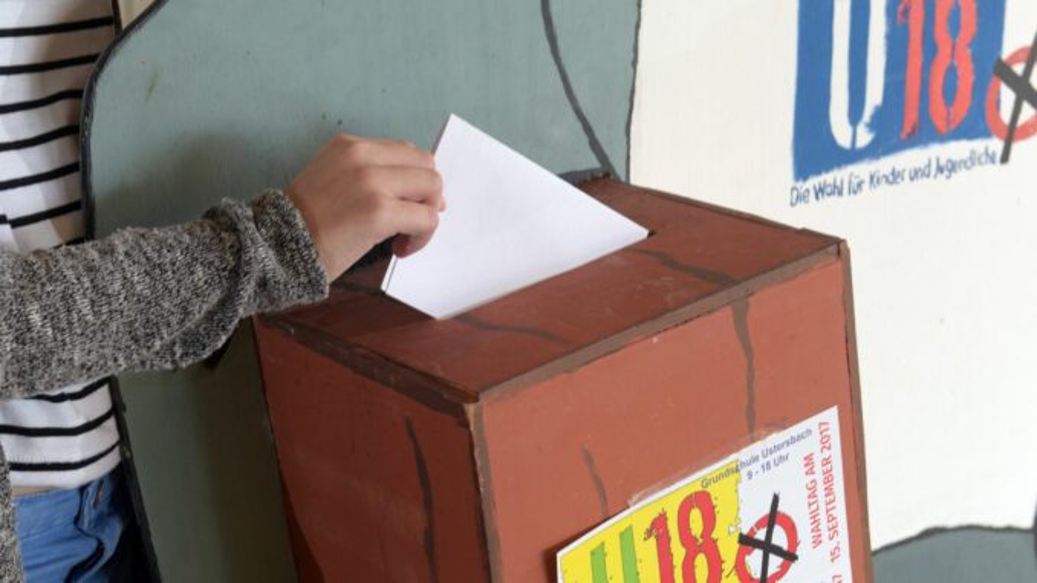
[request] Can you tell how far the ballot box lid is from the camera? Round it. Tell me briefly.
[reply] Somewhere near 114cm.
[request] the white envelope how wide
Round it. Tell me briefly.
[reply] 13cm, roughly.
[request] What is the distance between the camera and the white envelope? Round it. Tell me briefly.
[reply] 116cm.
